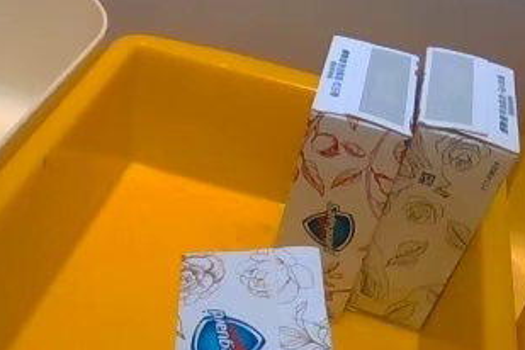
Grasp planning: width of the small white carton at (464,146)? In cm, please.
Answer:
approximately 3.4 cm
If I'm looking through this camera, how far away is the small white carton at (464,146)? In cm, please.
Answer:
approximately 22.7 cm
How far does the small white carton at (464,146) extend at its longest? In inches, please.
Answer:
approximately 4.4 in
